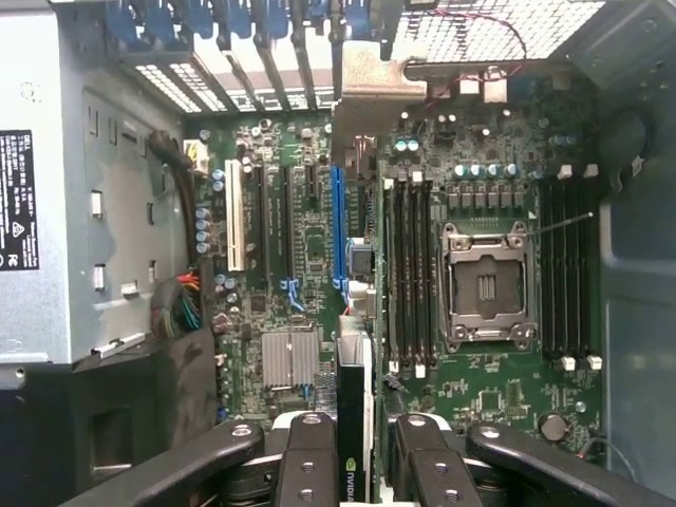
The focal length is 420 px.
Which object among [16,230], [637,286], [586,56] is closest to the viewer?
[16,230]

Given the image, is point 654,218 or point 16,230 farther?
point 654,218

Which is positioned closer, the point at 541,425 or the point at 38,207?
the point at 38,207

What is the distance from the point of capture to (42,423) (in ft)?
0.620

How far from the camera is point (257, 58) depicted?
9.41 inches

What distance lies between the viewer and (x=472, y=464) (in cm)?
9.4

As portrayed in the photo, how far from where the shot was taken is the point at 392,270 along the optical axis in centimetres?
32.9

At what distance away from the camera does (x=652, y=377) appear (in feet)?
0.911

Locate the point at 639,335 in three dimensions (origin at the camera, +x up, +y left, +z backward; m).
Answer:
(-0.054, -0.212, -0.288)

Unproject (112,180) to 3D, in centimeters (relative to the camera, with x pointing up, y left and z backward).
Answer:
(4.4, 12.6, -23.1)

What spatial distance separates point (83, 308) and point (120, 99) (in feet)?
0.407

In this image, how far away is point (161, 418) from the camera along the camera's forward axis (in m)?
0.228

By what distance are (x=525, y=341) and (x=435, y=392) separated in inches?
3.23

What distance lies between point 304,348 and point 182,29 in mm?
229

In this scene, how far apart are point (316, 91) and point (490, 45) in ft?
0.391

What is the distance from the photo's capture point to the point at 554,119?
0.328 meters

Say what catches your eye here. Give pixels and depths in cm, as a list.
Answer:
- gpu (354,396): 12.5 cm
- empty CPU socket (485,286): 32.9 cm
- power supply box (42,190): 19.0 cm

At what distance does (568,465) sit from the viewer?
8.6cm
